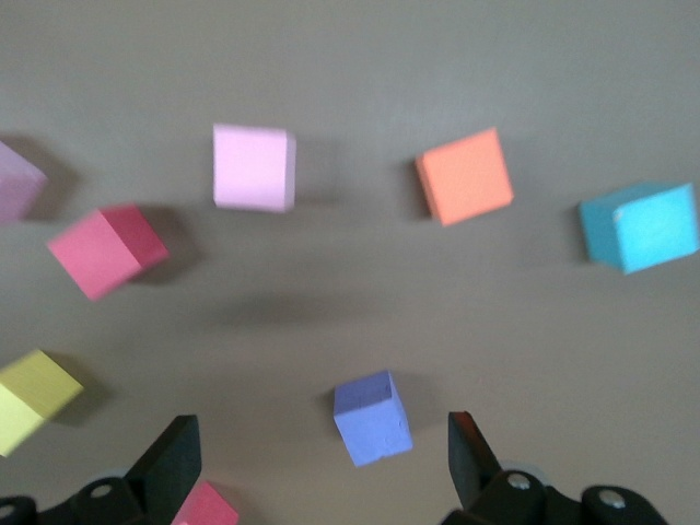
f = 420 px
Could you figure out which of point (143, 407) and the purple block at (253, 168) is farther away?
Point (143, 407).

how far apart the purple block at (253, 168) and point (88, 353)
11.3 in.

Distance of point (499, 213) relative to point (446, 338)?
5.4 in.

